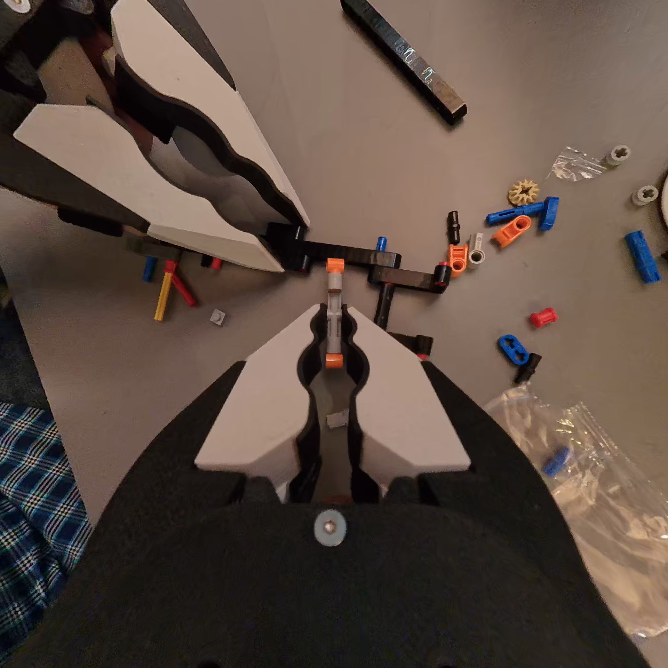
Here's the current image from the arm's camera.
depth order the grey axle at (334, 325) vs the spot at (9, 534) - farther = The spot at (9, 534).
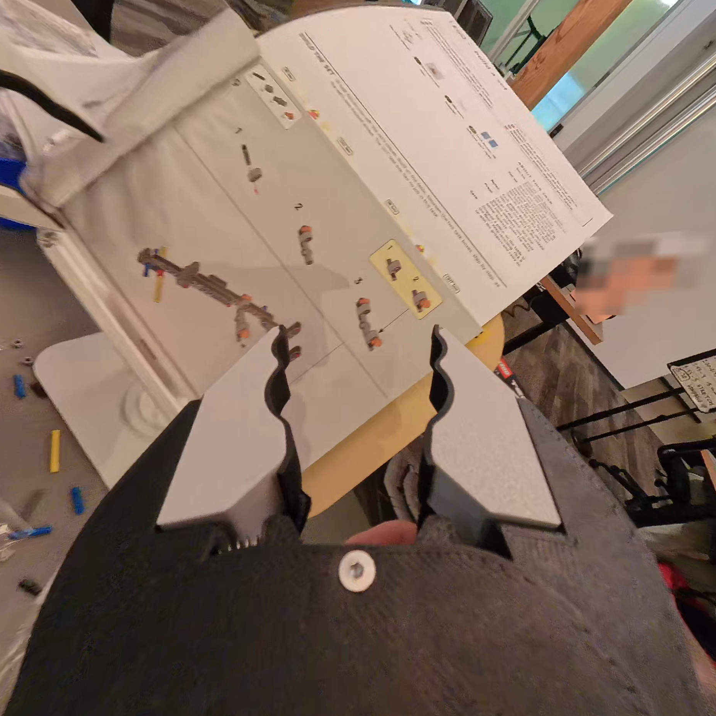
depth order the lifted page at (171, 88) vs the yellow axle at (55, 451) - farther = The yellow axle.
